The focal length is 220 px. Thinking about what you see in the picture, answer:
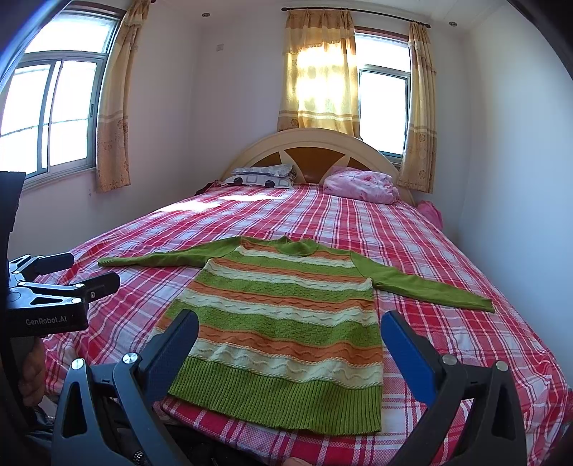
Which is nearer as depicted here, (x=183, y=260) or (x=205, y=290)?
(x=205, y=290)

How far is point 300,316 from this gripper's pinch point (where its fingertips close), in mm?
266

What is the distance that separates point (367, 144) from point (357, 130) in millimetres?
173

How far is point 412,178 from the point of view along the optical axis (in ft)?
5.528

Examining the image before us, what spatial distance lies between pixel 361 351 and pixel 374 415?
0.115 metres

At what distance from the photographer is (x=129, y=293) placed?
0.398m

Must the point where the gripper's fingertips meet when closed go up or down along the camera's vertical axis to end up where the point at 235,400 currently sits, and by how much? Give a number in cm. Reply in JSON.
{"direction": "down", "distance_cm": 16.4}

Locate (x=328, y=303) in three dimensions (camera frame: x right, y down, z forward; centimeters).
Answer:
(8.0, 11.1, 42.1)

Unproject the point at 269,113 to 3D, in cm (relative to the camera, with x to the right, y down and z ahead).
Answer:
(-19.2, -133.2, 189.2)

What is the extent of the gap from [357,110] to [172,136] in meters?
1.865

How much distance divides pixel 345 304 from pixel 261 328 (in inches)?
6.59

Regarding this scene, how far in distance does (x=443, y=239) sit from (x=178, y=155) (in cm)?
246.9

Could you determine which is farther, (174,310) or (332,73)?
(332,73)

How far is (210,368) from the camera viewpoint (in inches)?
10.73

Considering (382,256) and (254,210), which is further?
(254,210)

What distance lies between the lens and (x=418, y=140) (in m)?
1.555

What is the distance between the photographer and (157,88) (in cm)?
143.6

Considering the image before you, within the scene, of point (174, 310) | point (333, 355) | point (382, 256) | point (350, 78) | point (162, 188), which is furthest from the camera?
point (162, 188)

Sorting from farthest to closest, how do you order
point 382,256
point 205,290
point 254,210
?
point 254,210 → point 382,256 → point 205,290

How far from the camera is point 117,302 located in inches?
14.47

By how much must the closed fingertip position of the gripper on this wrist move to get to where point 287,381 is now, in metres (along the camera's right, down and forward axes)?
(-0.003, 0.149, 0.136)

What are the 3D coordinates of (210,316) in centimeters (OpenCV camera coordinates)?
(-14.2, 12.5, 36.9)

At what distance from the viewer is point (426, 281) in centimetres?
51.8

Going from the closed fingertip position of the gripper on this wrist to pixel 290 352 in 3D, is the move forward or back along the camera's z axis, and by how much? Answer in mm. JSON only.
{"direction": "forward", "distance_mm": 181}

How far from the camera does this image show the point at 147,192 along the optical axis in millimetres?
1717

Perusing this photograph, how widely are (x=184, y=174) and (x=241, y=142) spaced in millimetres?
762

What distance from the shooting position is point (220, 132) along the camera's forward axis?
6.735ft
